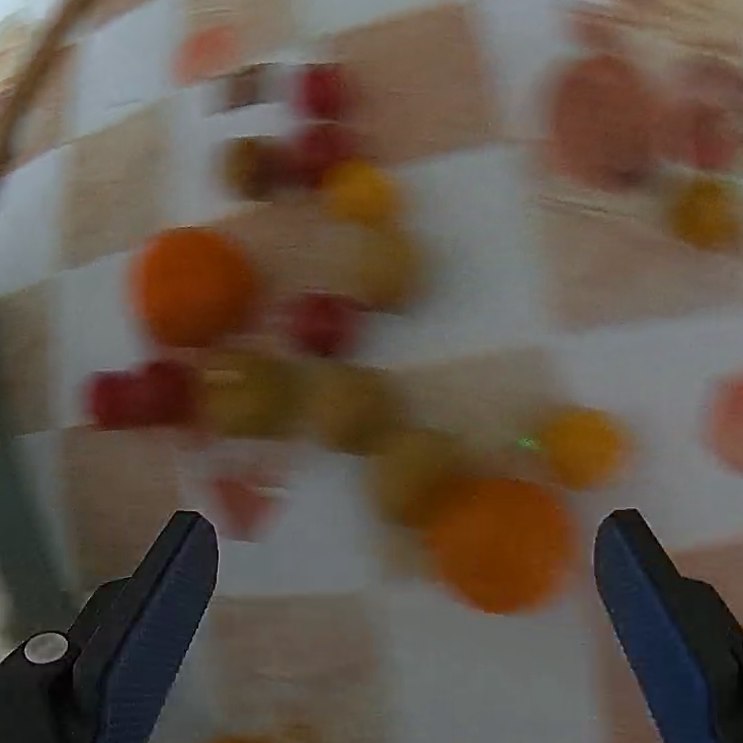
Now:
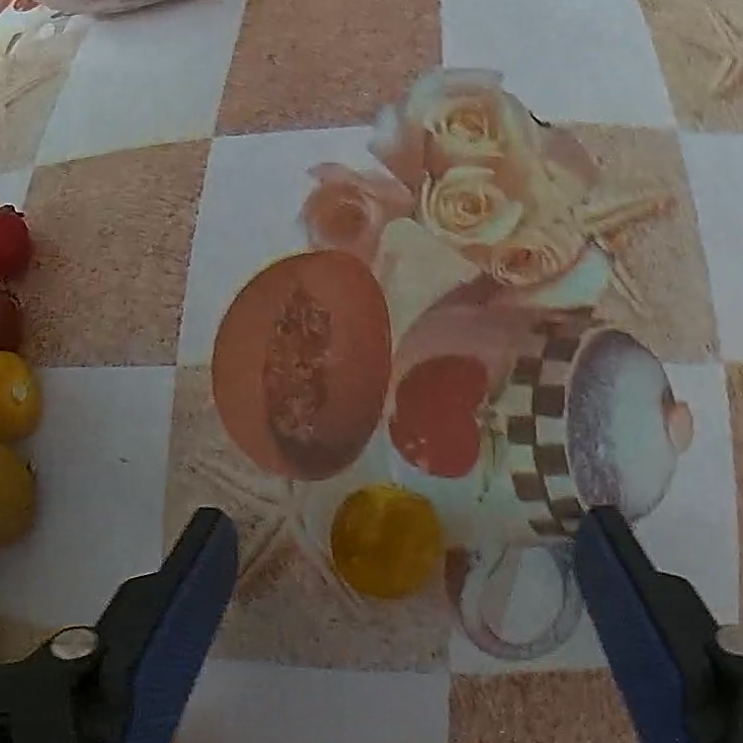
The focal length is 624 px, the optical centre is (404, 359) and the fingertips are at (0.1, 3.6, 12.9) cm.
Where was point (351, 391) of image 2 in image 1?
[643, 134]
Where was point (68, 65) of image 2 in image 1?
out of view
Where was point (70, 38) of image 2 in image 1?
out of view
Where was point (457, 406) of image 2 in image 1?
[714, 134]
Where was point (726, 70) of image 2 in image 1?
out of view
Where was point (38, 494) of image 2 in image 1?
[414, 255]
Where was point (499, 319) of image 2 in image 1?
[719, 82]
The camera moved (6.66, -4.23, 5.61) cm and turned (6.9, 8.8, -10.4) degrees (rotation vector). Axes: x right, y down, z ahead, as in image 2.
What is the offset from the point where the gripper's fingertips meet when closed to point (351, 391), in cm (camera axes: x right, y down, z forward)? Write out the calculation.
Same point in image 1: (643, 134)
Lens distortion: too large to triangulate
Estimated depth ≈ 13.5 cm
Right of the camera = (x - centre x) * depth / focal length = (351 - 404) * 13.5 / 624 = -1.1 cm
Down from the camera = (y - centre y) * depth / focal length = (391 - 359) * 13.5 / 624 = 0.7 cm
Offset = (right, down, depth) - fingertips = (-1.1, 0.7, 13.5) - (0.1, 3.6, 12.9) = (-1.2, -2.9, 0.6) cm
Between the fingers? no
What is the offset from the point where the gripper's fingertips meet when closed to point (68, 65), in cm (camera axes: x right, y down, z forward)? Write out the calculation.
Same point in image 1: out of view, so can't triangulate
Estimated depth ≈ 17.8 cm
Right of the camera ≈ -11.8 cm
Down from the camera ≈ -10.3 cm
Offset = (right, down, depth) - fingertips = (-11.8, -10.3, 17.8) - (0.1, 3.6, 12.9) = (-11.9, -13.9, 4.9) cm
Between the fingers? no
